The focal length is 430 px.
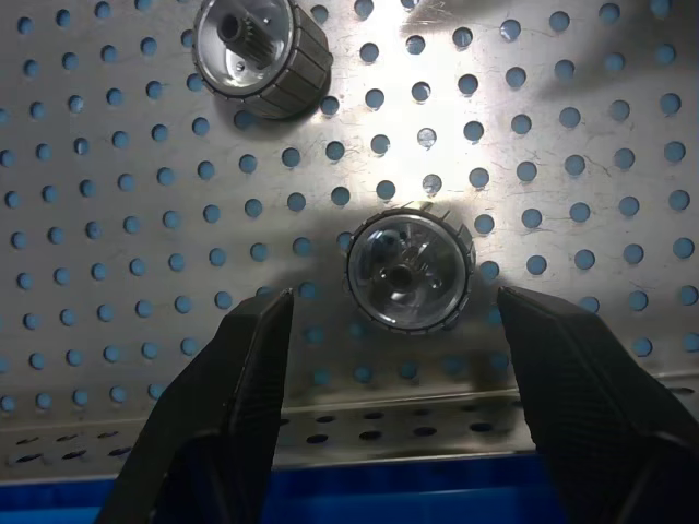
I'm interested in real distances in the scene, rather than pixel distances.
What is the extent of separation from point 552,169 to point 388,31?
0.226ft

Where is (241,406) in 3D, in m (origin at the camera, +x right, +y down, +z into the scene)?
(-0.017, 0.022, 0.066)

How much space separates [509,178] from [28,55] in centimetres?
17.5

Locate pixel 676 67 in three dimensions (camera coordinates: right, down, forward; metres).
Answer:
(0.099, -0.060, 0.128)

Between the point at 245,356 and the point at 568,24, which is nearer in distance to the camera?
the point at 245,356

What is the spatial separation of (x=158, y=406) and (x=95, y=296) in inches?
4.34

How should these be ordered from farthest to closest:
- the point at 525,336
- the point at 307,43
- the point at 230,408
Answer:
the point at 307,43 → the point at 525,336 → the point at 230,408

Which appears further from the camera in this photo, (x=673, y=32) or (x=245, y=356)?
(x=673, y=32)

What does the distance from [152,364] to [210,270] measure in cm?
4.1

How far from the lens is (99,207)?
15.3 cm

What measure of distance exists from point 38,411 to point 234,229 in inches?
4.11

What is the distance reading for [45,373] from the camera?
0.526ft

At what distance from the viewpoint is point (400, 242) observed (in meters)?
0.117

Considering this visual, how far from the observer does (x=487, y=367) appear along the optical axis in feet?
0.458

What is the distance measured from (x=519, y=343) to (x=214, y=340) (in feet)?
0.225

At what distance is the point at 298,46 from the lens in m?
0.115

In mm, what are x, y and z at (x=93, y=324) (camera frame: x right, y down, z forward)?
(-95, 22, 156)

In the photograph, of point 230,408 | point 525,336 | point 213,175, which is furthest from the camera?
point 213,175

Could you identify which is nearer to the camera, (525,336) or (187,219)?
(525,336)

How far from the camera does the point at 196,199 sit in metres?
0.148

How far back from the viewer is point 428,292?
118 millimetres

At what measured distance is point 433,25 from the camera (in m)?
0.136

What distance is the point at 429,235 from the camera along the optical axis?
114 mm
